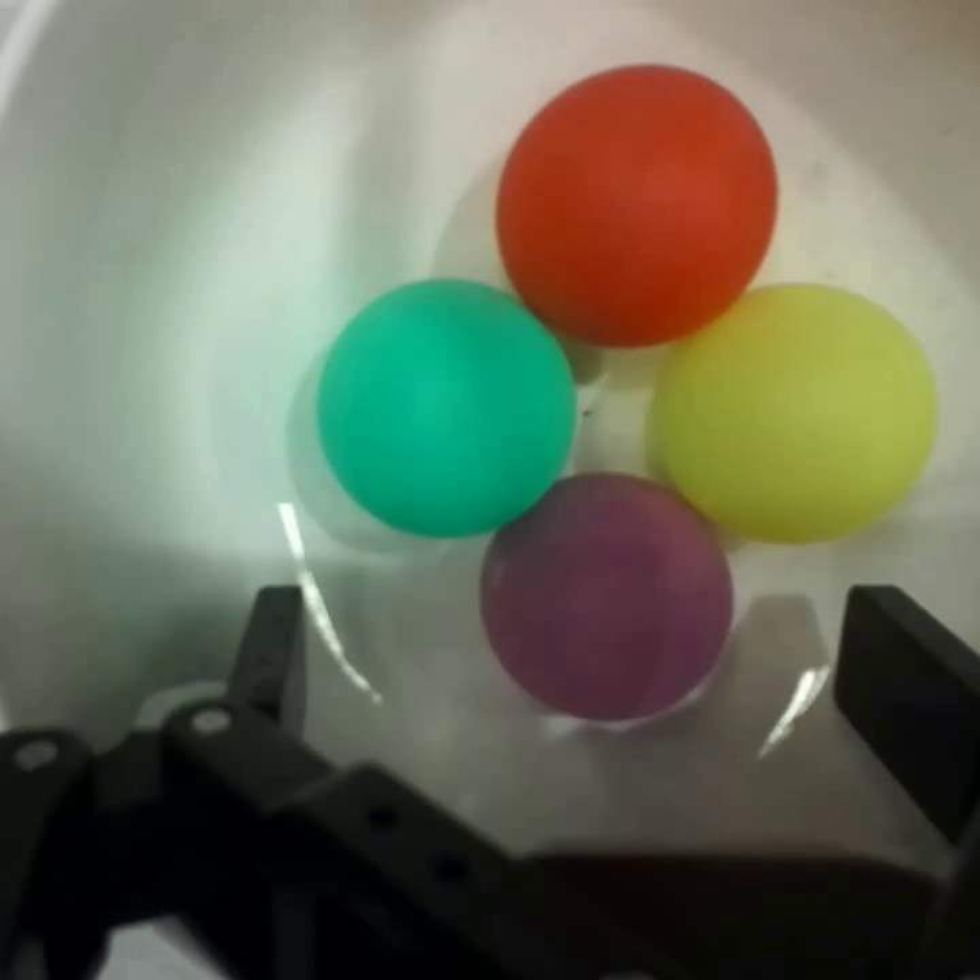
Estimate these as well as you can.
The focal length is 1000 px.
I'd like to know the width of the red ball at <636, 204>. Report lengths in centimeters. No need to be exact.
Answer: 4 centimetres
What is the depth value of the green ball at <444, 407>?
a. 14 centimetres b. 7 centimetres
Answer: a
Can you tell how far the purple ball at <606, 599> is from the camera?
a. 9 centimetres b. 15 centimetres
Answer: b
